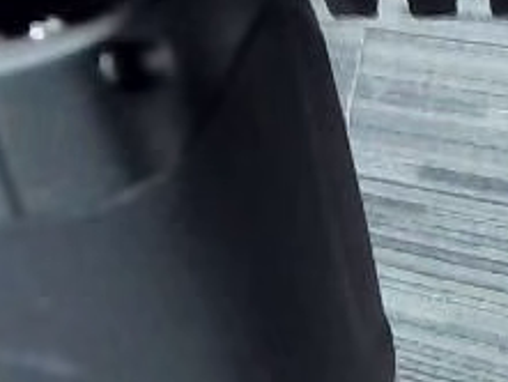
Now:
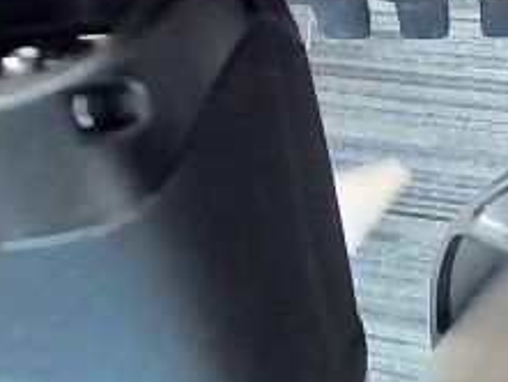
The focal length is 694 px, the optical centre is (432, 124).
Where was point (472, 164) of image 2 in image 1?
[478, 347]
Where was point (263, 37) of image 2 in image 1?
on the gripper
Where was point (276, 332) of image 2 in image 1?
on the gripper
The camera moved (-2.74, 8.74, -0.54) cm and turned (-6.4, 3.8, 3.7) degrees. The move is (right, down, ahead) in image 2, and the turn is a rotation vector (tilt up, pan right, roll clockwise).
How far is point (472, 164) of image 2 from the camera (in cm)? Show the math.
In image 1: (478, 347)
Lens distortion: small
With the camera's turn undone = (478, 347) rotated by (6.4, -3.8, -3.7) degrees = (443, 262)
Parallax in y = 262 - 164 = 98 px
Pixels from centre = 262 - 124 = 138 px
Depth = (focal length × move down - pixels from centre × move ahead) / parallax = (694 × 8.74 - 138 × (-0.54)) / 98 = (6065.56 - (-74.52)) / 98 = 6140.08 / 98 = 62.7 cm
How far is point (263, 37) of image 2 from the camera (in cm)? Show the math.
In image 1: it moves with the camera, so can't triangulate
Depth by eye ≈ 6.0 cm
